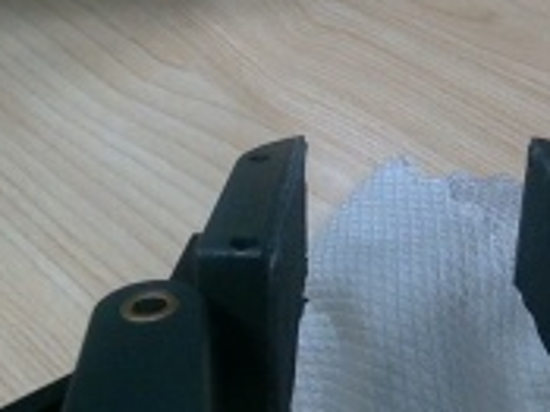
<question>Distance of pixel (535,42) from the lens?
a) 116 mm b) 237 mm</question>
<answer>b</answer>
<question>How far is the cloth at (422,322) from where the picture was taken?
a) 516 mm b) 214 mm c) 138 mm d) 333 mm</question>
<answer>c</answer>
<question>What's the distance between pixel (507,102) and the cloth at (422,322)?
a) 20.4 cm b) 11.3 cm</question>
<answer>b</answer>
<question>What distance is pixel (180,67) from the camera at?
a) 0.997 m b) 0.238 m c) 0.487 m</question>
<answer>b</answer>
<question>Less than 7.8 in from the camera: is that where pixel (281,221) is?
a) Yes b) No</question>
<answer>a</answer>
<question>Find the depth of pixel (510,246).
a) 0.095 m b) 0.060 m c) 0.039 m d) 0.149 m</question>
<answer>d</answer>
